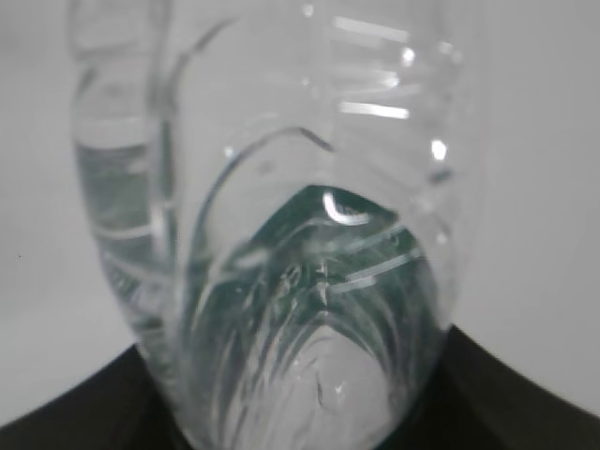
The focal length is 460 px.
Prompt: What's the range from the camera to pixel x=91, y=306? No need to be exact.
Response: 34 cm

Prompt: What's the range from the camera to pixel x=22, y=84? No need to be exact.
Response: 25 cm

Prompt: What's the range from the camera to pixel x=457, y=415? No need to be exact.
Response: 7 cm

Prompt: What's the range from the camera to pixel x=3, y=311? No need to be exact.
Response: 26 cm

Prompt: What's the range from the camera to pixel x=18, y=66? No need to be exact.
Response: 25 cm

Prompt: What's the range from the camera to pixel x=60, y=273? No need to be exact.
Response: 30 cm

